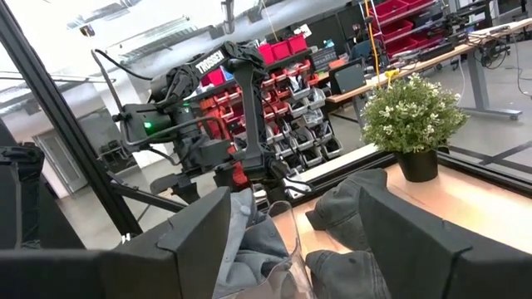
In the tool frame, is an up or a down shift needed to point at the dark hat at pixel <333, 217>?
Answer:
It's down in the gripper's frame.
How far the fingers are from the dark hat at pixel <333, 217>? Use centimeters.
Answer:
About 42.9 cm.
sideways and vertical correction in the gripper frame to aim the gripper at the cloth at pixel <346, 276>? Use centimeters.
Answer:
It's 9.2 cm to the right and 21.9 cm down.
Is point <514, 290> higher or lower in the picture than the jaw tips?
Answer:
Point <514, 290> is lower in the picture.
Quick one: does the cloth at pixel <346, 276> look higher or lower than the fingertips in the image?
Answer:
The cloth at pixel <346, 276> is lower in the image.
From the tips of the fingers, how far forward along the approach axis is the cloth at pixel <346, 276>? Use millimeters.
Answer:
170 mm along the approach axis.
